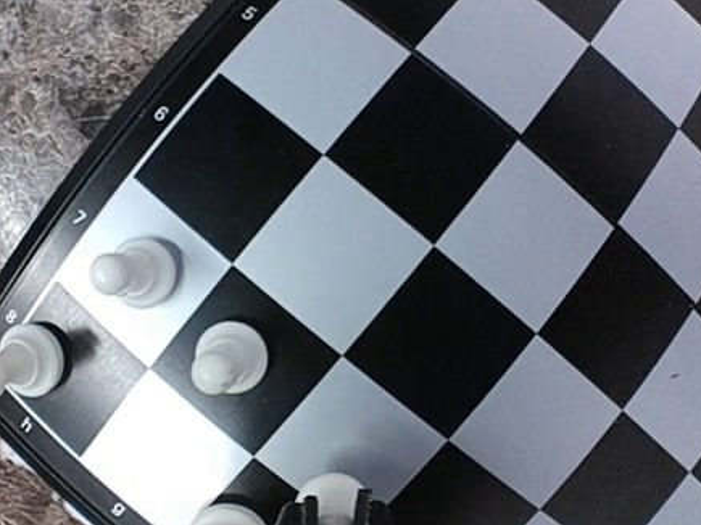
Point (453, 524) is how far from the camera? 12.1 centimeters.
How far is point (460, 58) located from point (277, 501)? 11.1 centimeters.
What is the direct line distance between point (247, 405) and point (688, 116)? 13.1 centimeters.
